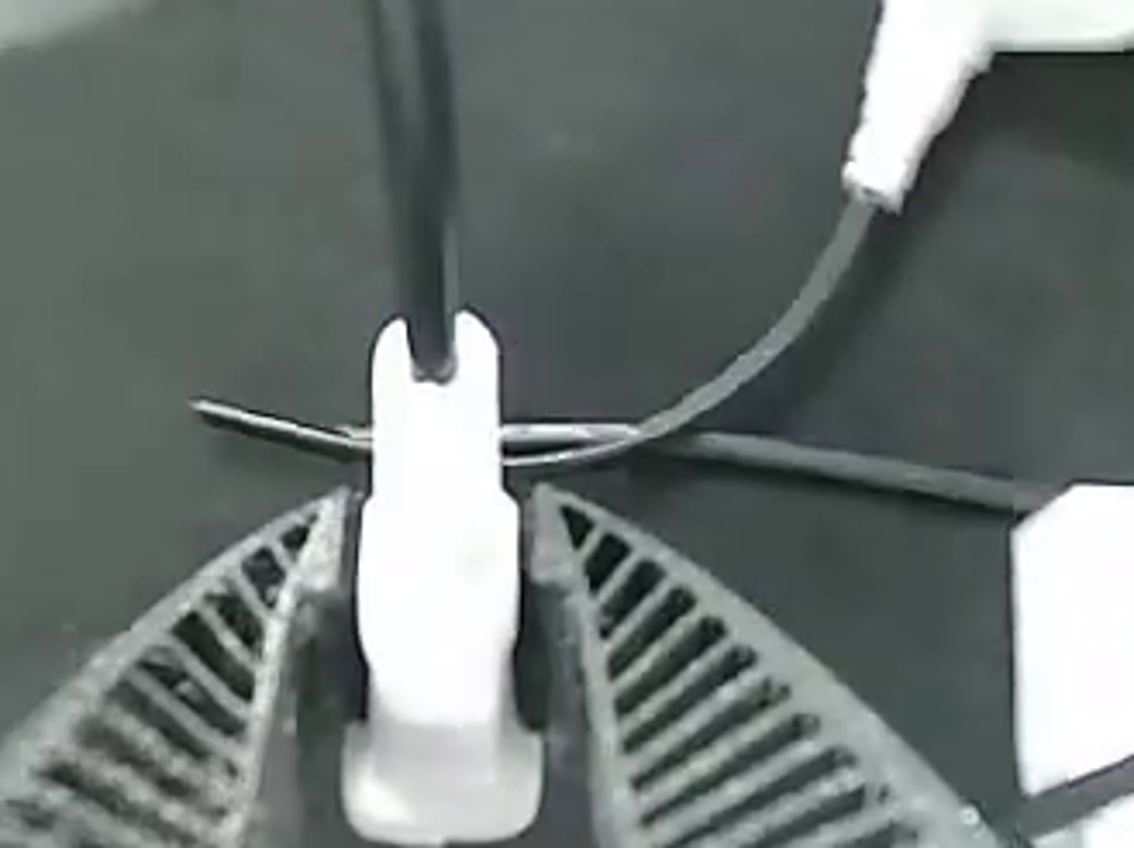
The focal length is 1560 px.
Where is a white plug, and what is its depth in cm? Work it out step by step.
Pixel: (439, 766)
Opposite edges: (356, 580), (518, 580)
Span in pixels = 518 - 356 = 162 px
Physical span ~ 1.3 cm
Distance = focal length * physical span / span in pixels = 1560 * 1.3 / 162 = 12.5 cm
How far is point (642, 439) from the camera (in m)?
0.24
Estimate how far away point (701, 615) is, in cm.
11.3
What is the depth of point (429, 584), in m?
0.12
